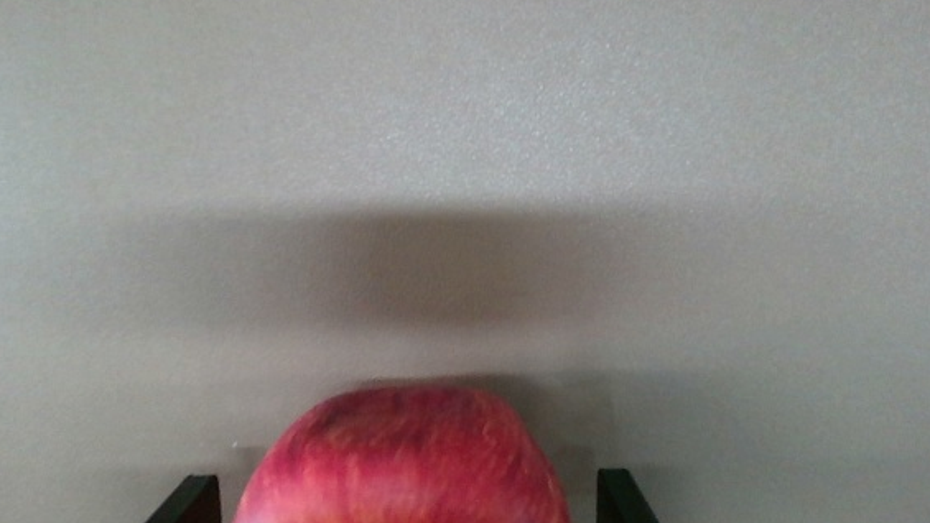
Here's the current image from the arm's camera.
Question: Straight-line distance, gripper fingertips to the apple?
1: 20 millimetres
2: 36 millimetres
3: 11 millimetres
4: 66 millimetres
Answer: 4

